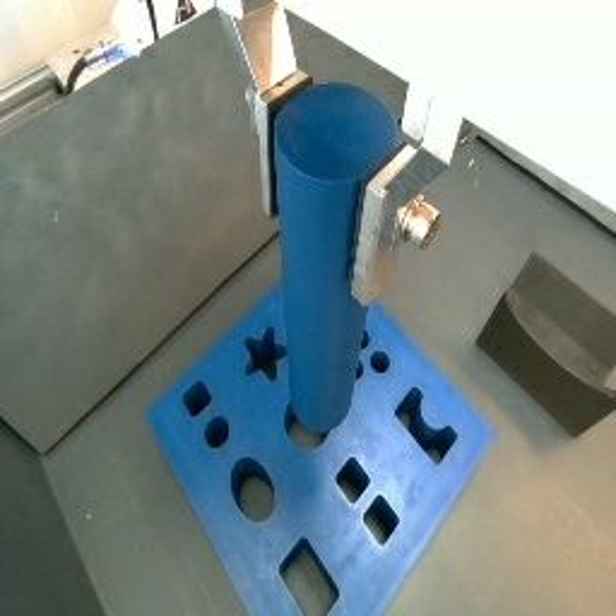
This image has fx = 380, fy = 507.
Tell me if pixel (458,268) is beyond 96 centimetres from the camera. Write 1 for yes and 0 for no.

0

